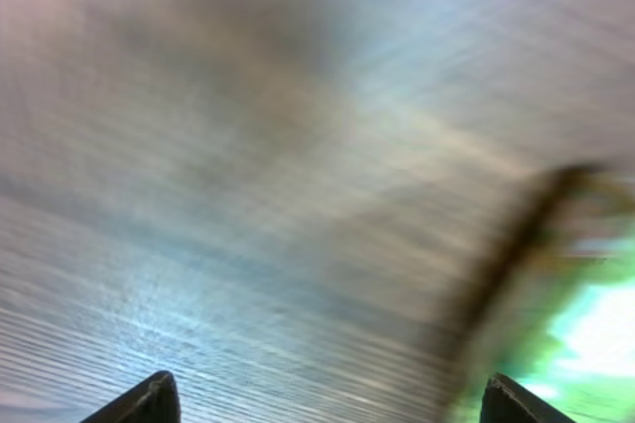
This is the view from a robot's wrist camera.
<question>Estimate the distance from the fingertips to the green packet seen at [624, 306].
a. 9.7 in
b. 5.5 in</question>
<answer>b.</answer>
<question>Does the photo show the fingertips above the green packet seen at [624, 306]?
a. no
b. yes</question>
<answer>a.</answer>
